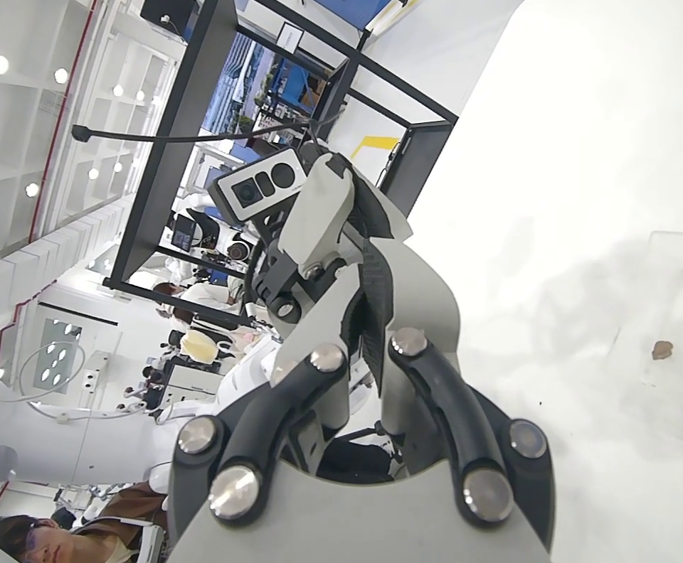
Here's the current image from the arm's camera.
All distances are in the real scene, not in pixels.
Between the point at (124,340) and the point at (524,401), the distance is 528.0 centimetres.
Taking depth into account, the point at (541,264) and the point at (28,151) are 537.6 centimetres apart.
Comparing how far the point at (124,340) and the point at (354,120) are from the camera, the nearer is the point at (354,120).
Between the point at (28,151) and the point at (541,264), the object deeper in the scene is the point at (28,151).
